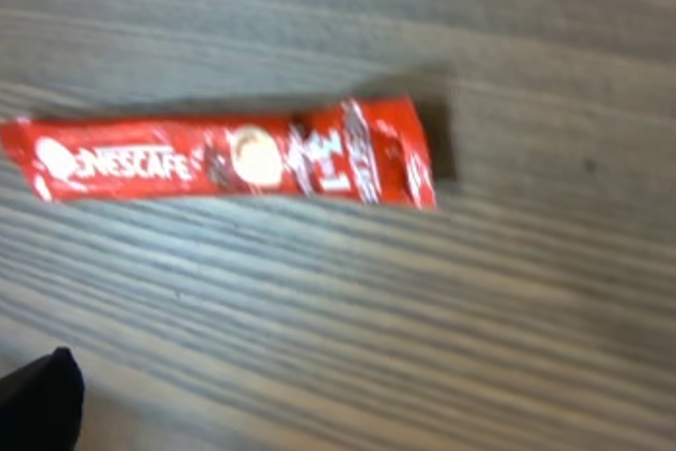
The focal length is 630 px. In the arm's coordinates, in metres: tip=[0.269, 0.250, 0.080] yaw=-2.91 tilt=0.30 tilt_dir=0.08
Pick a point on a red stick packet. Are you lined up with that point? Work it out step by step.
Red stick packet: at (343, 150)
Going straight down, the gripper lands at: (480, 164)
Offset right in the picture ~ -0.036 m
Offset up in the picture ~ 0.004 m
Picture right, in the arm's axes = (cos(yaw), sin(yaw)) = (cos(-2.91), sin(-2.91)) = (-0.973, -0.230)
Picture up, in the arm's axes = (-sin(yaw), cos(yaw)) = (0.230, -0.973)
Move = offset right * picture right + offset up * picture up = -0.036 * (-0.973, -0.230) + 0.004 * (0.230, -0.973) = (0.036, 0.004) m
Target = tip + move = (0.269, 0.250) + (0.036, 0.004) = (0.305, 0.254) m
Distance to move = sqrt(0.036**2 + 0.004**2) = 0.036 m
Lined up (within 0.02 m)? 0.036 >= 0.02, so no
